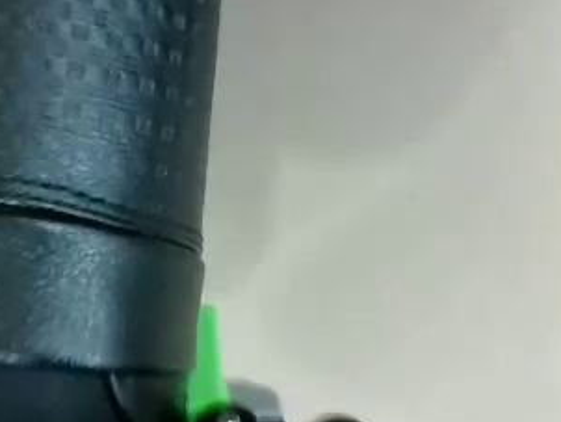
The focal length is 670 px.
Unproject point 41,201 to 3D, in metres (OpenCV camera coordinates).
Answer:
(-0.031, -0.001, 0.085)

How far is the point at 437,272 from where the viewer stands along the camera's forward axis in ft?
0.981

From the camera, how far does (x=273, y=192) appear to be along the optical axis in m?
0.276

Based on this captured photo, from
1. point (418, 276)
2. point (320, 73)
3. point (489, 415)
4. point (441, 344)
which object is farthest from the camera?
point (489, 415)

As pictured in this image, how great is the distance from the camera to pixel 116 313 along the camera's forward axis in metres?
0.090

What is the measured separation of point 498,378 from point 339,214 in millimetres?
135

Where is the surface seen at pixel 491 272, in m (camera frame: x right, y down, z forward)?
(0.098, 0.029, 0.301)

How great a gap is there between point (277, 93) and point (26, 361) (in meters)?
0.187

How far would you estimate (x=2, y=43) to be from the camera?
0.275ft

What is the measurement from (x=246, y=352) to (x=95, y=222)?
0.781 feet

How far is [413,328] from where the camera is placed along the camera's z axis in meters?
0.314

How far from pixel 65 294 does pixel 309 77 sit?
0.599ft

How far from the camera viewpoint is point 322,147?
267 mm

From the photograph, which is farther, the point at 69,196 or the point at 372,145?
the point at 372,145

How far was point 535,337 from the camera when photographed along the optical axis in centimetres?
32.2

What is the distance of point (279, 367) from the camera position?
1.061 feet

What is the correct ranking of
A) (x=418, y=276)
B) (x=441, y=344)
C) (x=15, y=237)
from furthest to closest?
(x=441, y=344) > (x=418, y=276) > (x=15, y=237)

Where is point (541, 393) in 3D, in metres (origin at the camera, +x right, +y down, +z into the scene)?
(0.144, 0.099, 0.342)

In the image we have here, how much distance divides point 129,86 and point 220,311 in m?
0.222

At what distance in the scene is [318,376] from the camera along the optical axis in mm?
327

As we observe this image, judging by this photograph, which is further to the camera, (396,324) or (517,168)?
(396,324)

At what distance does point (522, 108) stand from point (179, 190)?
20.1 centimetres

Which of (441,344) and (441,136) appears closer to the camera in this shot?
(441,136)
